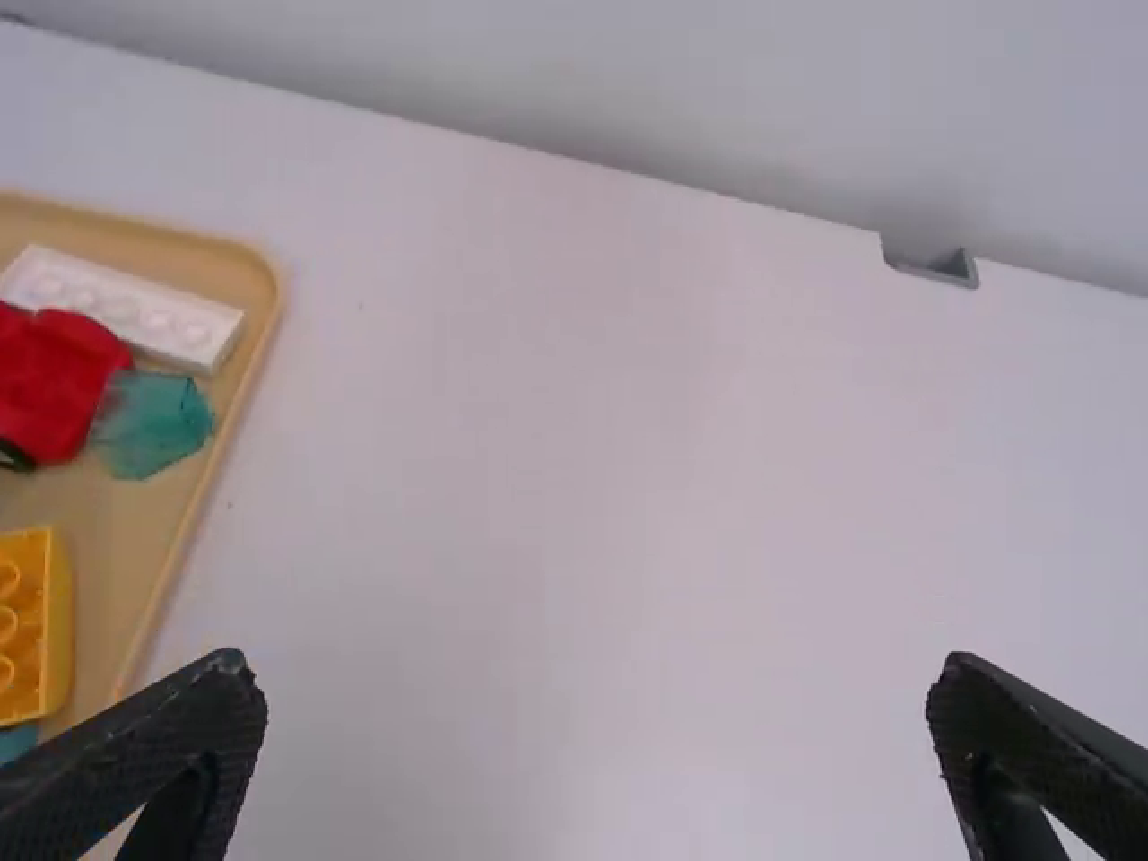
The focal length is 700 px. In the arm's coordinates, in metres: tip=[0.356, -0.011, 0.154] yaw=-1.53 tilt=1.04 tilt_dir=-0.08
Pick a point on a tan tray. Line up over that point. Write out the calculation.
Tan tray: pixel (153, 540)
Spot straight below the gripper: (489, 811)
Error right in the image ≈ -0.136 m
Error up in the image ≈ 0.091 m
Image right, in the arm's axes = (cos(yaw), sin(yaw)) = (cos(-1.53), sin(-1.53)) = (0.041, -0.999)
Image up, in the arm's axes = (-sin(yaw), cos(yaw)) = (0.999, 0.041)
Move = error right · image right + error up · image up = -0.136 · (0.041, -0.999) + 0.091 · (0.999, 0.041) = (0.085, 0.140) m
Target = tip + move = (0.356, -0.011) + (0.085, 0.140) = (0.441, 0.129) m
Length of the move = √(0.085² + 0.140²) = 0.164 m
Lined up before the move (within 0.02 m)? 0.164 ≥ 0.02, so no
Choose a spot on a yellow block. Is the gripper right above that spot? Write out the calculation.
Yellow block: pixel (33, 625)
Spot straight below the gripper: (489, 811)
Error right in the image ≈ -0.155 m
Error up in the image ≈ 0.050 m
Image right, in the arm's axes = (cos(yaw), sin(yaw)) = (cos(-1.53), sin(-1.53)) = (0.041, -0.999)
Image up, in the arm's axes = (-sin(yaw), cos(yaw)) = (0.999, 0.041)
Move = error right · image right + error up · image up = -0.155 · (0.041, -0.999) + 0.050 · (0.999, 0.041) = (0.044, 0.157) m
Target = tip + move = (0.356, -0.011) + (0.044, 0.157) = (0.400, 0.146) m
Length of the move = √(0.044² + 0.157²) = 0.163 m
Lined up (within 0.02 m)? 0.163 ≥ 0.02, so no
